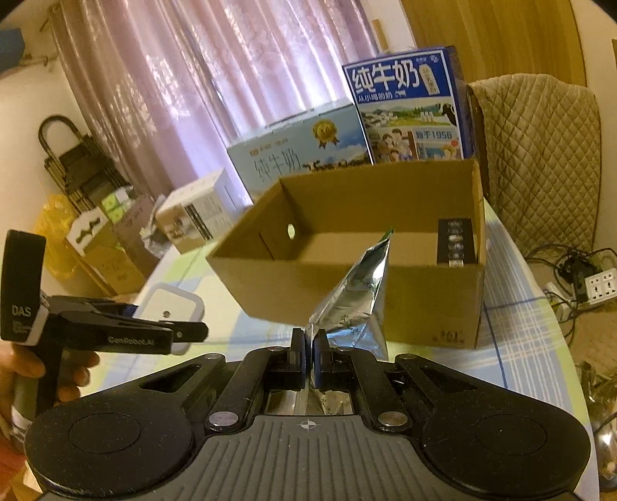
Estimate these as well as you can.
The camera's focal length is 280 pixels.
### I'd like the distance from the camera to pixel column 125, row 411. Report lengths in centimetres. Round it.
Approx. 5cm

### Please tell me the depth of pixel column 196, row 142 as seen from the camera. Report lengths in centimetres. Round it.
Approx. 149cm

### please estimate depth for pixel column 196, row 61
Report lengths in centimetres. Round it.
Approx. 114cm

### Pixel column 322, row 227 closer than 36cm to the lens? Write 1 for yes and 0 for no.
0

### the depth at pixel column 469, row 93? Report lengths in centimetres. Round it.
Approx. 46cm

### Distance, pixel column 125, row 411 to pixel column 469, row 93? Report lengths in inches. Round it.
Approx. 27in

